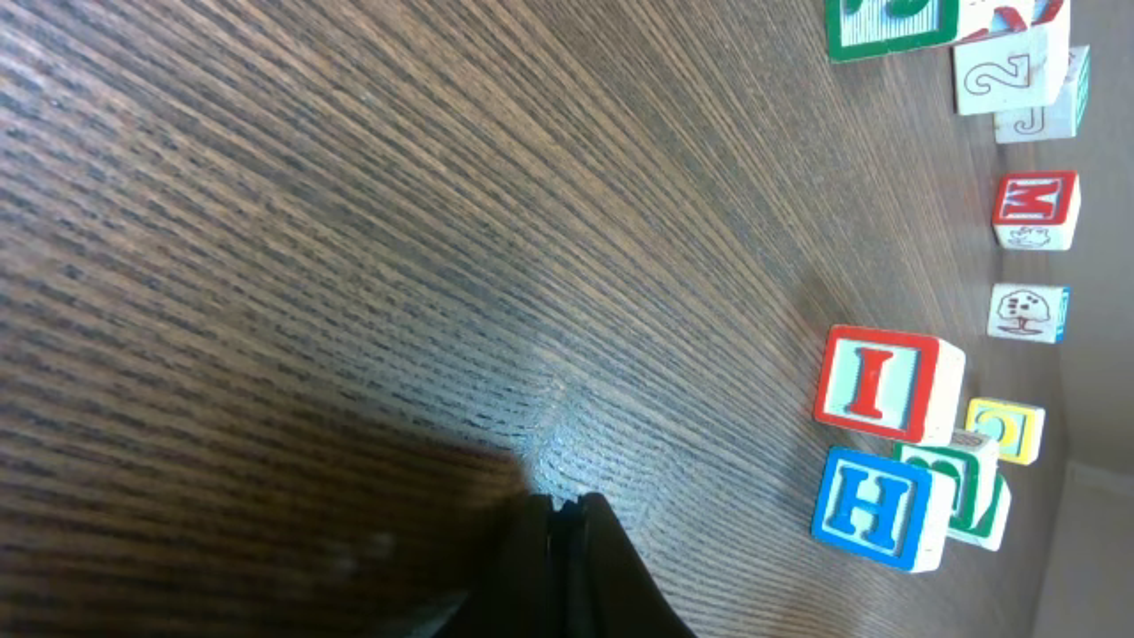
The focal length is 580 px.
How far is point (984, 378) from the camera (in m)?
0.33
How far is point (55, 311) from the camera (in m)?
0.05
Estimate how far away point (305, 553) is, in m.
0.07
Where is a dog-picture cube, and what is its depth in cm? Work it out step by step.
Position in the image: (1040, 195)
Edges: (1037, 172), (1037, 248)
Size in pixels = 248 − 172 = 76 px
Physical size ≈ 3.6 cm
Distance = focal length × physical size ÷ size in pixels = 580 × 3.6 ÷ 76 = 27.5 cm
